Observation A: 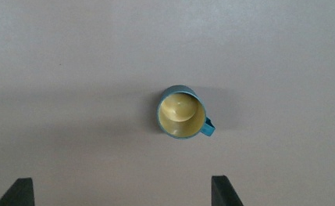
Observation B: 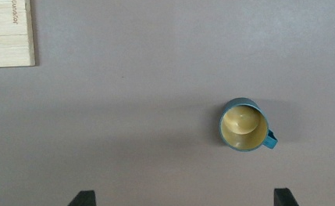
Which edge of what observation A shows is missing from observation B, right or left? right
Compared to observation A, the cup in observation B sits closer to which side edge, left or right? right
